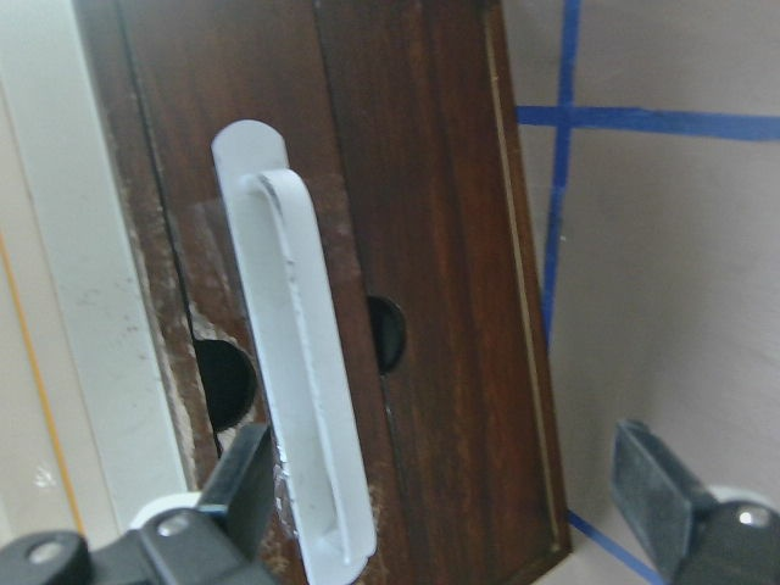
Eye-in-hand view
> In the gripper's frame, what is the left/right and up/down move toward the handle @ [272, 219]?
Left by 6.2 cm, up by 5.2 cm.
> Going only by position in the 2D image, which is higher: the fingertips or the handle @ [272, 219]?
The handle @ [272, 219].
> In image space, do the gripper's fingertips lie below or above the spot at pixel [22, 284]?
Below.
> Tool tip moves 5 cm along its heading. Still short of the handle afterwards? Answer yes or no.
Yes.
